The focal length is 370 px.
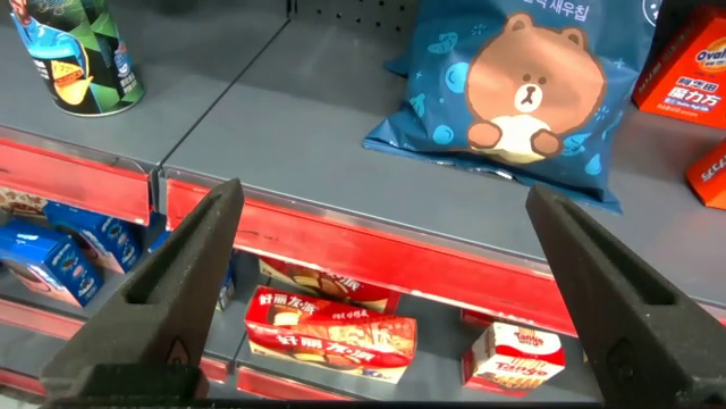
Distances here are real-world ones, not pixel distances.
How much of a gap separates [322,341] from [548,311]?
326 millimetres

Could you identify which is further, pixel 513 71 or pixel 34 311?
pixel 34 311

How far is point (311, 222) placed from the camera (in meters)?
0.258

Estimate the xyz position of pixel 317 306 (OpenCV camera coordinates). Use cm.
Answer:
(-6.0, 14.5, 52.3)

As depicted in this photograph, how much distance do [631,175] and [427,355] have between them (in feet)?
1.335

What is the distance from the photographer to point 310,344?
517mm

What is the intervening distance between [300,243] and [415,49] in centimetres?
16.3

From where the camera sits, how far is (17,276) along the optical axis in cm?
56.9

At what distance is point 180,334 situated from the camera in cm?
7.7

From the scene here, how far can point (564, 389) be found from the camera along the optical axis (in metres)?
0.587

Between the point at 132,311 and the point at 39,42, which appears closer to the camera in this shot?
the point at 132,311

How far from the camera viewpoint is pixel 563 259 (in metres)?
0.101

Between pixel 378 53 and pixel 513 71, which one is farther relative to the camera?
pixel 378 53

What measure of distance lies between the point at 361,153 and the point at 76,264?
521 mm

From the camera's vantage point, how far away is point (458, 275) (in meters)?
0.254

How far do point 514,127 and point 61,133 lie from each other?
12.85 inches

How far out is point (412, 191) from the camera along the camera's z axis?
0.273 metres

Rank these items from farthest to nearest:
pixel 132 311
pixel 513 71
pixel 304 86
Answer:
pixel 304 86 → pixel 513 71 → pixel 132 311

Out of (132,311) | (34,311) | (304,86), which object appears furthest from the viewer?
(34,311)

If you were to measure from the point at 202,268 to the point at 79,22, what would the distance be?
0.853 feet

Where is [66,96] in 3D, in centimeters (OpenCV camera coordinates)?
(-22.1, -8.0, 27.9)

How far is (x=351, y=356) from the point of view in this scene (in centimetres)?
52.0

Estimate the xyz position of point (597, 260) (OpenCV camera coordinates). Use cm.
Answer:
(5.6, 1.4, 8.7)
